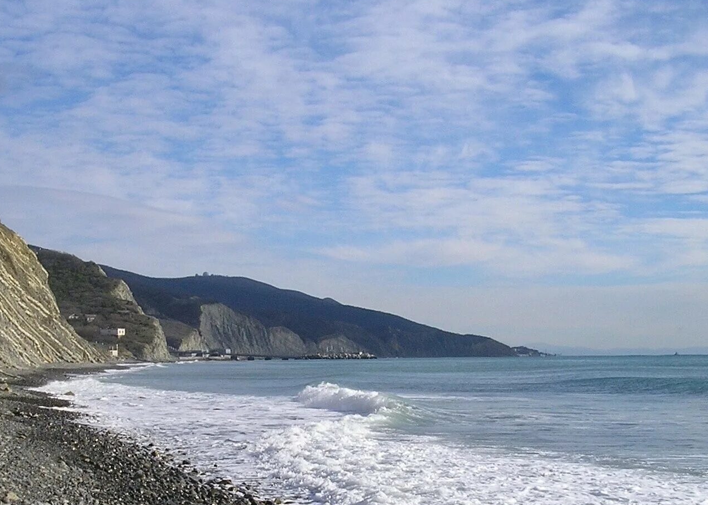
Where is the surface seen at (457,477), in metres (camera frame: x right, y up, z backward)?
(1.60, -3.50, -11.53)

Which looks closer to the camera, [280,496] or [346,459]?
[280,496]

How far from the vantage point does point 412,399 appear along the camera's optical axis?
1233 inches

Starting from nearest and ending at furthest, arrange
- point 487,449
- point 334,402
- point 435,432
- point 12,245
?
point 487,449
point 435,432
point 334,402
point 12,245

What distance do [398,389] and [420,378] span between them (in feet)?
58.0

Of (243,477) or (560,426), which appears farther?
(560,426)

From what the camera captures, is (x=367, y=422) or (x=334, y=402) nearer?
(x=367, y=422)

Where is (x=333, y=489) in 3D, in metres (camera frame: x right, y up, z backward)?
(-0.30, -3.40, -10.54)

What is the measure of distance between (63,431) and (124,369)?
174 feet

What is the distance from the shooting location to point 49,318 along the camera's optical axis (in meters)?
62.4

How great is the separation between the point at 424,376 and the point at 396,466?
50587 mm

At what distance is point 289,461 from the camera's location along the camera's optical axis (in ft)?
42.8

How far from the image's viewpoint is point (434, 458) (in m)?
13.5

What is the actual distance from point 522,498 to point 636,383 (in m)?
37.7

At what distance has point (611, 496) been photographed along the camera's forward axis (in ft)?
33.8

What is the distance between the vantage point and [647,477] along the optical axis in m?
11.9

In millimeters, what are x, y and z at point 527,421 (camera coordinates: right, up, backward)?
(4921, -4842, -21441)

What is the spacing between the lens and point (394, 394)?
3468cm

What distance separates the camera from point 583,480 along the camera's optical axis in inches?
454

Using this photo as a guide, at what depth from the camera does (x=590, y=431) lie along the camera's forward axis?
19196 millimetres

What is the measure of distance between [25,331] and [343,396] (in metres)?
33.8

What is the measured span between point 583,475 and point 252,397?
2278 centimetres

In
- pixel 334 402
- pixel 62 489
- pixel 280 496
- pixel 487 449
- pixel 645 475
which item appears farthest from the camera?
pixel 334 402
